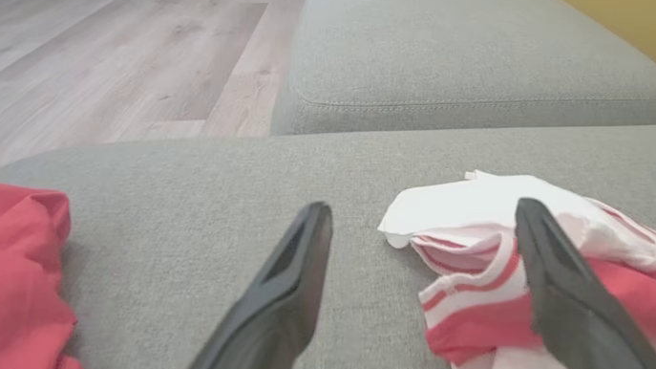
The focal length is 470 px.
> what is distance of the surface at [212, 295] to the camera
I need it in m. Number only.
0.255
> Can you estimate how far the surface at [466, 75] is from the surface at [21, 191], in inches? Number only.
18.0
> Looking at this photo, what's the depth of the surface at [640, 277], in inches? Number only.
6.1
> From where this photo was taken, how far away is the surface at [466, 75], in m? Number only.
0.560
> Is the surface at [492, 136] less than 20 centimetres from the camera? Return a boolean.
false
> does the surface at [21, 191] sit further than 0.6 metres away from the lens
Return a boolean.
false
